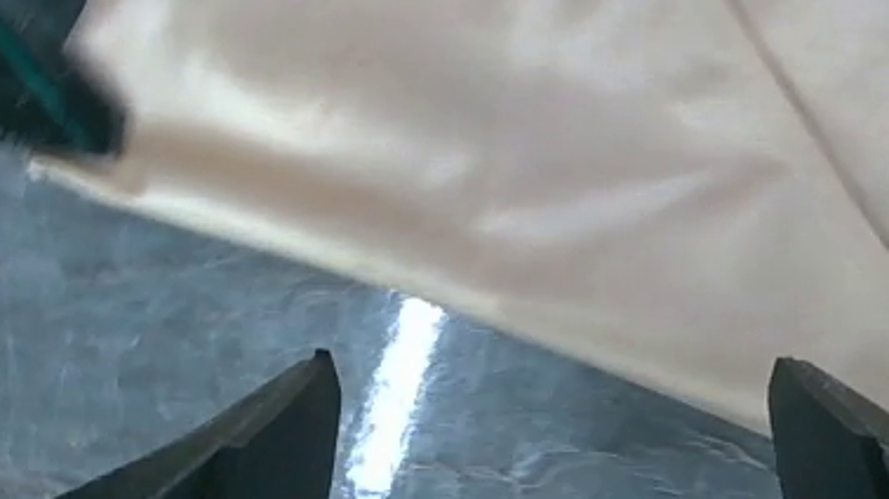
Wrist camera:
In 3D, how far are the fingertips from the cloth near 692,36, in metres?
0.098
